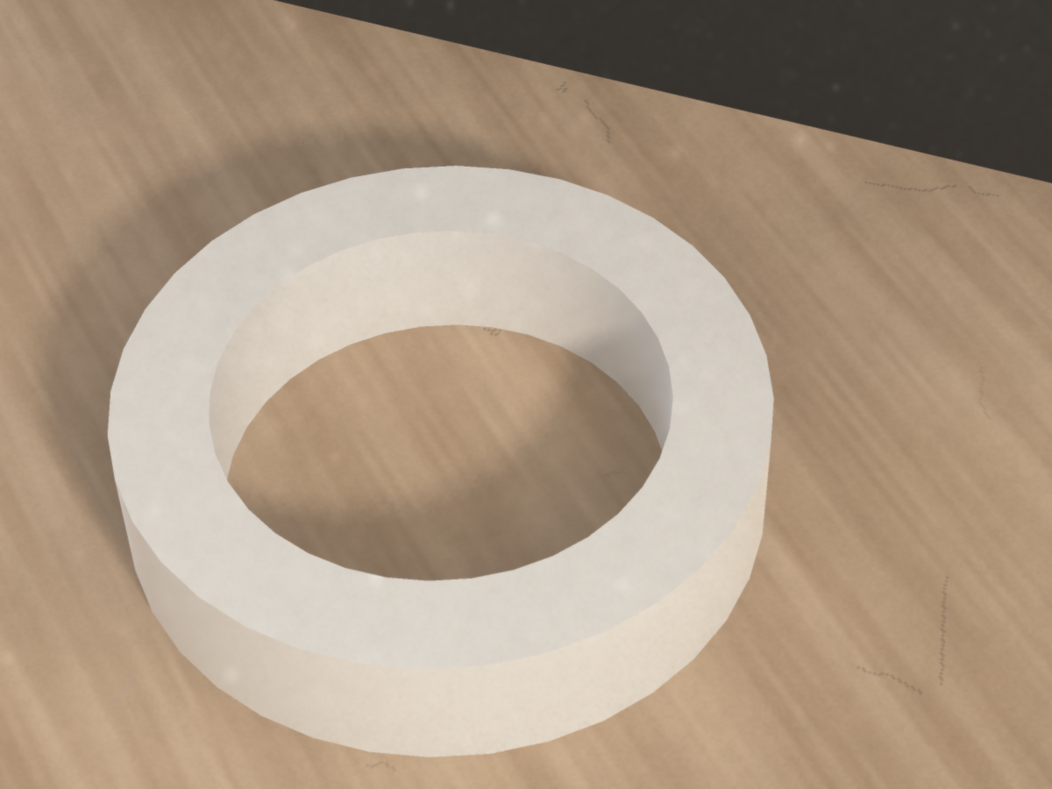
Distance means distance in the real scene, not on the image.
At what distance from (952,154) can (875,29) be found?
0.104 feet

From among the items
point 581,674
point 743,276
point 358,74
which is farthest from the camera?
point 358,74

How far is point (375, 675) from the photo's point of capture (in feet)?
1.201

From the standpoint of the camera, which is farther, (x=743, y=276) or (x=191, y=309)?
(x=743, y=276)

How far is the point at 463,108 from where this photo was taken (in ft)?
1.577

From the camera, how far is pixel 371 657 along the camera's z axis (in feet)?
1.197

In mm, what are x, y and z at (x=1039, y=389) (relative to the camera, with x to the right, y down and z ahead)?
(91, -1, 430)

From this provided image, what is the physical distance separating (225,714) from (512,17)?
164mm

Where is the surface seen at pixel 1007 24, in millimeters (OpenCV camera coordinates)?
(87, -67, 441)

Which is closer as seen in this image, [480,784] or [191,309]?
[480,784]

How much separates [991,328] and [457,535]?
0.106m

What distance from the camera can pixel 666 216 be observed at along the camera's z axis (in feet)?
1.508

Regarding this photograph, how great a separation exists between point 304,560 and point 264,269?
64mm

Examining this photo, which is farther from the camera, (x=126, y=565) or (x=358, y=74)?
(x=358, y=74)

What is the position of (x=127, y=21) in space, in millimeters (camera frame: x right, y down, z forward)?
(-82, -76, 500)

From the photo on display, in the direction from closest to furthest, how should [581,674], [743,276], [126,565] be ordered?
[581,674], [126,565], [743,276]

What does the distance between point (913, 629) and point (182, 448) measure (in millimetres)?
122

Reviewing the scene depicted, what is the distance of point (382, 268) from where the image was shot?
429 mm

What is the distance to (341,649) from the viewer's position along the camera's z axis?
36.6cm

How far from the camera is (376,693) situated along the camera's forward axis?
1.213 ft

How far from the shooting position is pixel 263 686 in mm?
380

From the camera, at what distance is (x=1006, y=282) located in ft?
1.467
